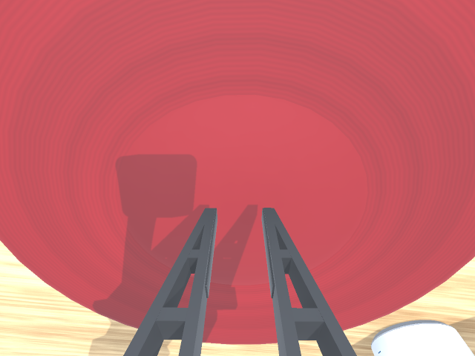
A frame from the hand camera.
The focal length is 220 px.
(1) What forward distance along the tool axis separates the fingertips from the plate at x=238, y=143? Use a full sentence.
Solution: The forward distance from the fingertips along the tool axis to the plate at x=238, y=143 is 1.4 centimetres.
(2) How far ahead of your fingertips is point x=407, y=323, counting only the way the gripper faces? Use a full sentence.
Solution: Point x=407, y=323 lies ahead of the gripper tips, along the gripper axis, by 1.9 centimetres.
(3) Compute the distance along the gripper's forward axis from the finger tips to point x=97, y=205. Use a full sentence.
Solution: Only counting the approach direction, point x=97, y=205 is forward of the fingertip plane by 1.2 centimetres.
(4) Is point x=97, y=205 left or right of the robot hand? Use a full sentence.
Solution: Measured against the claw, point x=97, y=205 lies left.
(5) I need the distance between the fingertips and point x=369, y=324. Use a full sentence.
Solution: The gap between the jaw tips and point x=369, y=324 is about 19.4 centimetres.
